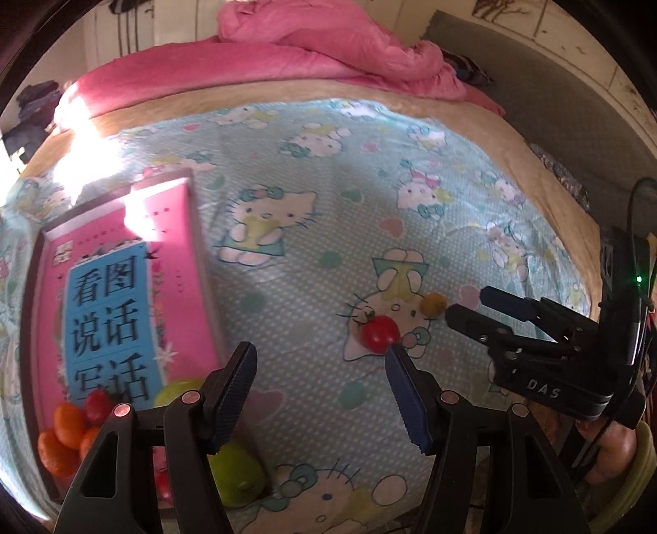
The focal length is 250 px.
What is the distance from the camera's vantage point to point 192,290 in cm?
18.6

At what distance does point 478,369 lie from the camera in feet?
0.63

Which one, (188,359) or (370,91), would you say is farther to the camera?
(370,91)

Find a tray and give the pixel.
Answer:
[39,288]

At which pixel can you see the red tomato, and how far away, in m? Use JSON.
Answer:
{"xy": [380, 334], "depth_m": 0.188}

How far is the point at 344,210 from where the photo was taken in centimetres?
26.9

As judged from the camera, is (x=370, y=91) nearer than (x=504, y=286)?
No

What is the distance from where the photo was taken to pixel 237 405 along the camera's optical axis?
84mm

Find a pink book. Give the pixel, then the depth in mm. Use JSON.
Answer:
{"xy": [123, 288], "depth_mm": 173}

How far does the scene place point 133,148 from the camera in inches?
10.61

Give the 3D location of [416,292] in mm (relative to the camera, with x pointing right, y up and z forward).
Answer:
(90, -11, 232)

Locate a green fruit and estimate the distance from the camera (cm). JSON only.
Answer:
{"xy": [238, 480], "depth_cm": 9.7}

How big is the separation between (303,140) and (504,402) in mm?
413

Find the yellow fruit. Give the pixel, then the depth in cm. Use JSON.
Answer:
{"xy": [435, 304], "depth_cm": 21.6}

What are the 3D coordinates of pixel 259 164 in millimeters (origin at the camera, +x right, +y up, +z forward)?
(-81, 148, 289)

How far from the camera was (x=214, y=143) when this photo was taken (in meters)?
0.30

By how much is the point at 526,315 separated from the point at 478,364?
6.6cm

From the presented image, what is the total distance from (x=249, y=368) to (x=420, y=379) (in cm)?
7.1

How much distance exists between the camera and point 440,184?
1.089 feet

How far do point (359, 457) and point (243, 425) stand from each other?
3.42 inches

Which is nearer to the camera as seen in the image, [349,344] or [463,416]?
[463,416]

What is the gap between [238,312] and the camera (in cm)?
19.2
